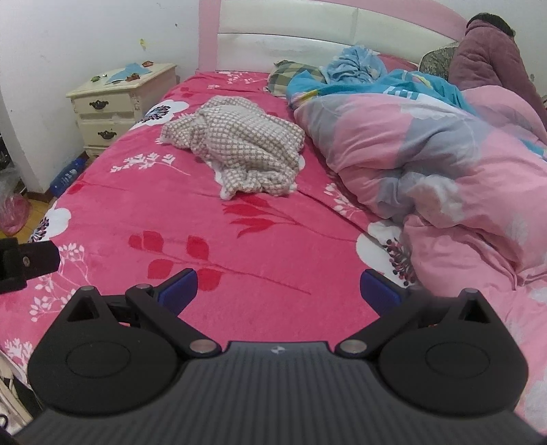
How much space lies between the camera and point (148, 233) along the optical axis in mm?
452

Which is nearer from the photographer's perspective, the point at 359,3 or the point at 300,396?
the point at 300,396

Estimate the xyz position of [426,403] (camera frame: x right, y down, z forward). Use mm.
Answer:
(30, 37, 34)

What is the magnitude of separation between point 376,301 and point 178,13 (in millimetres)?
1495

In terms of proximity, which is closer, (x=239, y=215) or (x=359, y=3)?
(x=239, y=215)

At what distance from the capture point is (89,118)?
106.1cm

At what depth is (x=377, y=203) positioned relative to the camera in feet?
1.490

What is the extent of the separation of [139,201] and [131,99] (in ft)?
2.537

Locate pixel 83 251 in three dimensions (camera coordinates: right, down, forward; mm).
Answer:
(-394, 73, 419)

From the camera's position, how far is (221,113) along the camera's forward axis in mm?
551

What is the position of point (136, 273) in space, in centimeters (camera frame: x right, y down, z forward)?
(-24.2, 10.1, 39.8)

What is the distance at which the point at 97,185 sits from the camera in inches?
21.52

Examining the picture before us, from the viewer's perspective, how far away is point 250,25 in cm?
94.2

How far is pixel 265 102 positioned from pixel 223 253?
2.205 ft

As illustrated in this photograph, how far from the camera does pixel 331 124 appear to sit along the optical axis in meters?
0.514

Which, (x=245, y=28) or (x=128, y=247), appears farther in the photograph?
(x=245, y=28)

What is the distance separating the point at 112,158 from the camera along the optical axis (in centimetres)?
63.0

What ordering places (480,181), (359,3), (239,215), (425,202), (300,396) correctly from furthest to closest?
(359,3) > (239,215) > (425,202) > (480,181) > (300,396)

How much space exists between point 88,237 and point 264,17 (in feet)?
3.662

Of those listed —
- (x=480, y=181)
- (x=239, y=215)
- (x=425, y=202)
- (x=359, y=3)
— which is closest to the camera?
(x=480, y=181)

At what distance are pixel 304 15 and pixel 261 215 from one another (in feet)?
3.265

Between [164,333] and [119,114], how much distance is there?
1333 mm

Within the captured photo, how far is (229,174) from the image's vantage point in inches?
20.66
